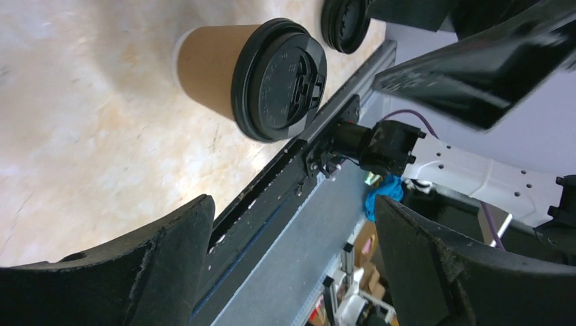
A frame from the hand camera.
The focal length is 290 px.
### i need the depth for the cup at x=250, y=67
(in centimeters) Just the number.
18.5

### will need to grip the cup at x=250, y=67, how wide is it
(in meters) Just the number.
0.080

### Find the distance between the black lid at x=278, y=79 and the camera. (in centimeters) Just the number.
19.9

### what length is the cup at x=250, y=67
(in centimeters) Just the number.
11.8

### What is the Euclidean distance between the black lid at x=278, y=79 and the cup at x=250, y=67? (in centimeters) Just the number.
2.2

